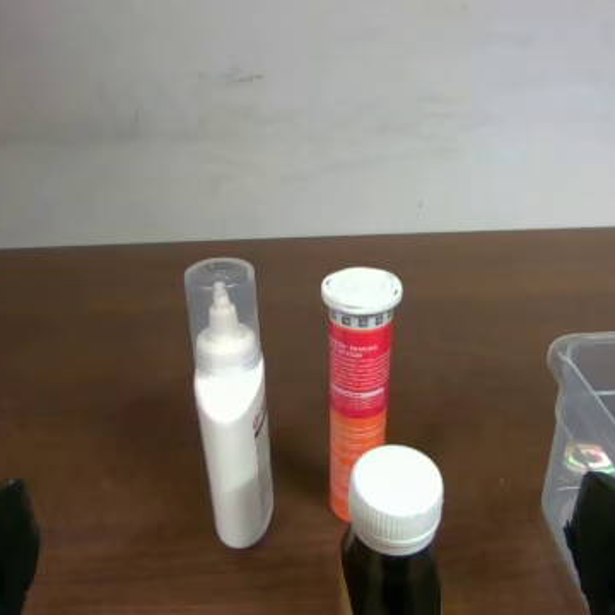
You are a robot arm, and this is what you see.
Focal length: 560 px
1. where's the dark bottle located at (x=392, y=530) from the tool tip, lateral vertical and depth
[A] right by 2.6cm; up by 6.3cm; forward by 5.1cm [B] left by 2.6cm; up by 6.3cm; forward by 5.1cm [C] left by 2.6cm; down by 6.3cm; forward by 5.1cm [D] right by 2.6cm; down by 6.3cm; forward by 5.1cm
D
